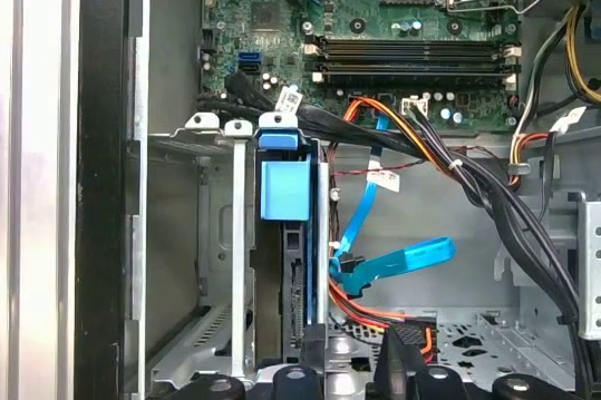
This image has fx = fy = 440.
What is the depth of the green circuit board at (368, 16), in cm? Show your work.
True size ≈ 24.2 cm
Opposite edges: (203, 15), (517, 18)
Size in pixels = sqrt((517 - 203)^2 + (18 - 15)^2) = 314 px
Distance = focal length * true size / size in pixels = 440 * 24.2 / 314 = 33.9 cm
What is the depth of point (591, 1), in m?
0.322
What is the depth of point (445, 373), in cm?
11.6
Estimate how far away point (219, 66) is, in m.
0.339
